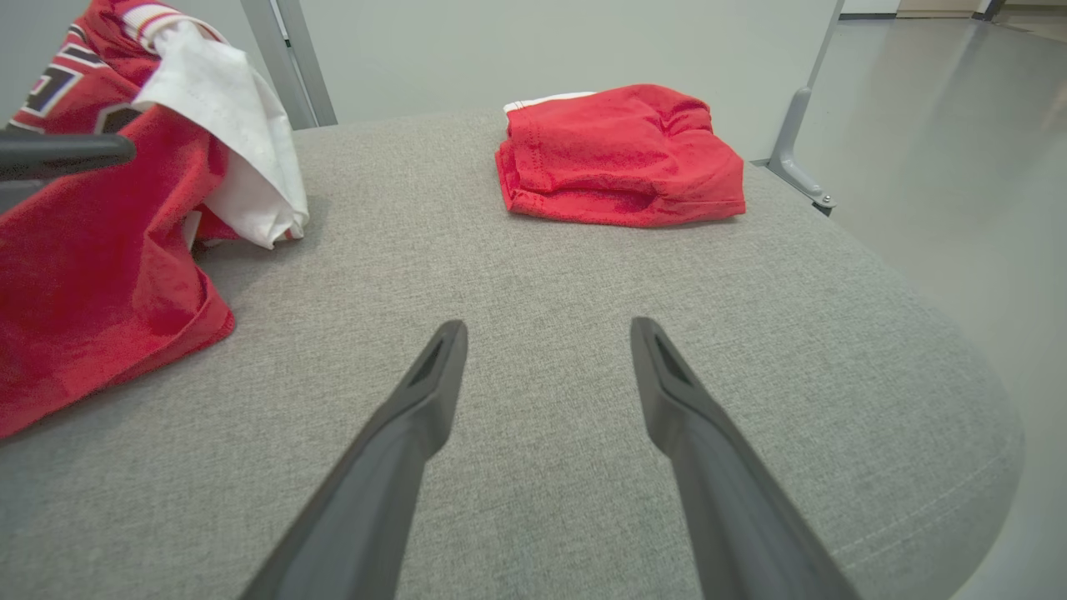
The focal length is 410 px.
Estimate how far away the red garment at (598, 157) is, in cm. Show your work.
True span ≈ 16.4 cm
Edges: (497, 162), (733, 152)
Span in the image = √((733 - 497)² + (162 - 152)²) = 236 px
Depth = focal length · true span / span in the image = 410 · 16.4 / 236 = 28.5 cm
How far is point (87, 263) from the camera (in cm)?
17.7
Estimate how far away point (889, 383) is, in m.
0.19
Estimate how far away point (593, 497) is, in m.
0.16
